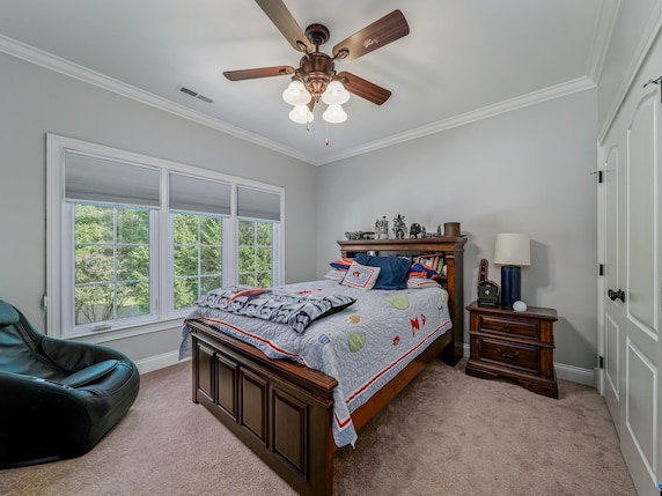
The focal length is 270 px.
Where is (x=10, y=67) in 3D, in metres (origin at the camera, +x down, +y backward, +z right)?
(-1.39, -2.13, -2.45)

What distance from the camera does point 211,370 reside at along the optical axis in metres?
2.03

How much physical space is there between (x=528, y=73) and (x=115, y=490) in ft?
13.5

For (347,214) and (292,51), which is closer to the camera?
(292,51)

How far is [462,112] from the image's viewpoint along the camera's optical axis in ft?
10.0

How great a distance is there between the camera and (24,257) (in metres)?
2.19

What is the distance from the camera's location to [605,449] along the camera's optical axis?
1644 millimetres

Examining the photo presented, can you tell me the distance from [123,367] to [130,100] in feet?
8.09

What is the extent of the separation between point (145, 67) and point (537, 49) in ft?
10.5

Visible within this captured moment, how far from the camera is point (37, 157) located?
224cm

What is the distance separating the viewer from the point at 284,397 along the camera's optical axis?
1.45m

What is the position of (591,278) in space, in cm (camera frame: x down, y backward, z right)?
(27, -242, 236)

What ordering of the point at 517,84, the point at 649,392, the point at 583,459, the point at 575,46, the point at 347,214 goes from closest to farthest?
the point at 649,392, the point at 583,459, the point at 575,46, the point at 517,84, the point at 347,214

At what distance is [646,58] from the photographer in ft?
4.02

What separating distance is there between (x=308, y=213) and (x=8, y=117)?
3265mm

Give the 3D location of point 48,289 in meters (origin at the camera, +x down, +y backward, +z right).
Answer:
(0.34, -2.28, -2.33)

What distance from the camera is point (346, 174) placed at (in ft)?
14.1

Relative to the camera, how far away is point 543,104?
2.67 m

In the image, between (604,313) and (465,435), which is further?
(604,313)

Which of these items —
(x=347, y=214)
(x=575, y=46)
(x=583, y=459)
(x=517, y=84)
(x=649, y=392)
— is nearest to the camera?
(x=649, y=392)

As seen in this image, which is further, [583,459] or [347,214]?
[347,214]

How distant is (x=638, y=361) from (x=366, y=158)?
3473 mm

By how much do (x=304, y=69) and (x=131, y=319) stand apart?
9.27 ft
